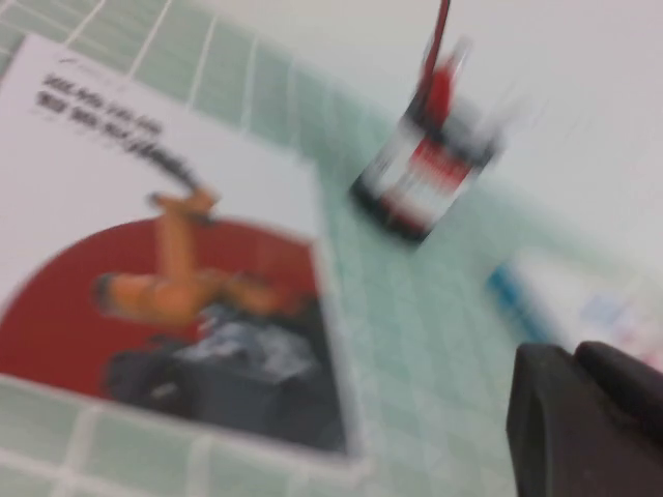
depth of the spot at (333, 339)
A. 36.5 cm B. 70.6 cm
A
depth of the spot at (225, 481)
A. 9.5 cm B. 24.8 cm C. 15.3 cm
B
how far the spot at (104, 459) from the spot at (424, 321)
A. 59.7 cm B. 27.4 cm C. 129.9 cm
B
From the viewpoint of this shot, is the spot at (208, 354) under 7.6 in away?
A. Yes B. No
B
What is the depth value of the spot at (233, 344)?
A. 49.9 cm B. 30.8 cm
B
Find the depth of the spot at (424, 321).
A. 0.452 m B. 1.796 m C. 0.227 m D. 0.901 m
A
